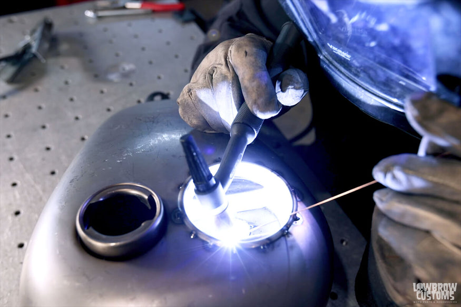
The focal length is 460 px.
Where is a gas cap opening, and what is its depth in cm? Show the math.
Position in the image: (120, 221)
Endpoints: (77, 233), (163, 208)
Apparent size = sqrt((163 - 77)**2 + (233 - 208)**2) = 90 px
True size ~ 7.4 cm
Depth = focal length * true size / apparent size = 460 * 7.4 / 90 = 37.8 cm
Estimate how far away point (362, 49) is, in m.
0.404
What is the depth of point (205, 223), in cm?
39.6
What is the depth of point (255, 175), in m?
0.437
